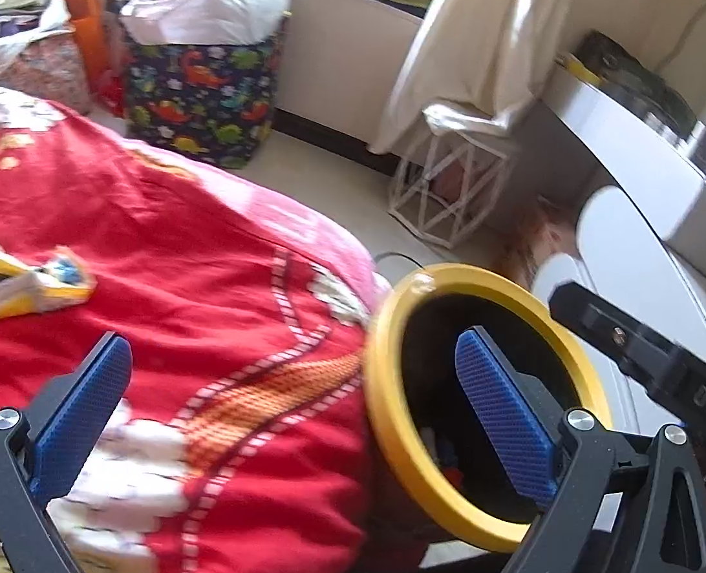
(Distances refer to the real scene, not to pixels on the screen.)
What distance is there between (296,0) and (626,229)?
4.098ft

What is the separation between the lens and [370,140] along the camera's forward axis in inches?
58.48

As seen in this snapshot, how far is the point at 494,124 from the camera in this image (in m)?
1.07

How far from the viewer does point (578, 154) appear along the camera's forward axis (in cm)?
131.3

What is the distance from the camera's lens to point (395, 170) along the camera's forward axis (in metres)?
1.54

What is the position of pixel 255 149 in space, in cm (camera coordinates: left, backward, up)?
(32.9, -127.0, 46.6)

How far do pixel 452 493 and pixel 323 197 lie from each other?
3.926 feet

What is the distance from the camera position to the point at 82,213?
10.17 inches

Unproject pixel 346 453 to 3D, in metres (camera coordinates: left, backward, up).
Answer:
(0.001, -0.253, -0.113)

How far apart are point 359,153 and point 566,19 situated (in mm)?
989

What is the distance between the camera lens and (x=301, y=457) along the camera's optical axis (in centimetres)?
22.9

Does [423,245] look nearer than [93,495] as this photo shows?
No

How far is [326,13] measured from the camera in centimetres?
115.4

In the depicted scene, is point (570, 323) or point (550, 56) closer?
point (570, 323)

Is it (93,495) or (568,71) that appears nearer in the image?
(93,495)

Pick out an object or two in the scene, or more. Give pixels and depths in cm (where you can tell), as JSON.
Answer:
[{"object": "white wire stand", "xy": [450, 186]}, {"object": "dinosaur-print bag", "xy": [202, 95], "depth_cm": 98.4}, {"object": "crumpled yellow snack wrapper", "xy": [11, 289], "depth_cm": 18.0}, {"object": "white desk", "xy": [644, 160]}]

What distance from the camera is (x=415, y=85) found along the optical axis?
1.16m

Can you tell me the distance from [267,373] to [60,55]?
4.449ft
